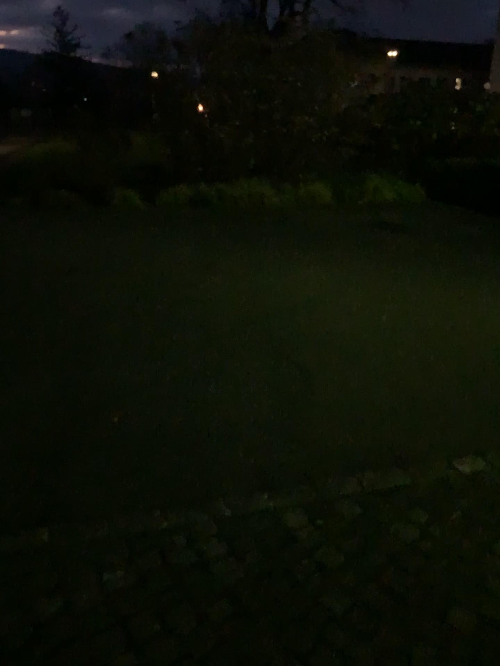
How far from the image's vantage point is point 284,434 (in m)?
2.57

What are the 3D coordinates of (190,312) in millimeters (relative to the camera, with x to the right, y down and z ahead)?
(-421, -97, 4000)

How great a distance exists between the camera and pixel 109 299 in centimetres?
424

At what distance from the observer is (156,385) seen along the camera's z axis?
2.99 metres

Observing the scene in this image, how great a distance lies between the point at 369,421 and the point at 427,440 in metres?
0.28

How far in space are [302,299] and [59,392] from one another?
206 cm

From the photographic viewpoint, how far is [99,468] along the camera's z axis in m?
2.30

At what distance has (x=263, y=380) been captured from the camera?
121 inches

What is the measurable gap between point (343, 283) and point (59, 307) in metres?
2.26

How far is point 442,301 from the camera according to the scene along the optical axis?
4.34m

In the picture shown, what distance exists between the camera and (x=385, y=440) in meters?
2.54

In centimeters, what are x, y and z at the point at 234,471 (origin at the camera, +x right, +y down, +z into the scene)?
(-6, 60, 232)

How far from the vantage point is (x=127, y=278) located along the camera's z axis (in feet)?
15.6

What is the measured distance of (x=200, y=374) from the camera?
10.2 ft

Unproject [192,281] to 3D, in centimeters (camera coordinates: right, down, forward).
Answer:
(-47, -38, 471)

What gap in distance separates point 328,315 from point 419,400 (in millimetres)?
1254
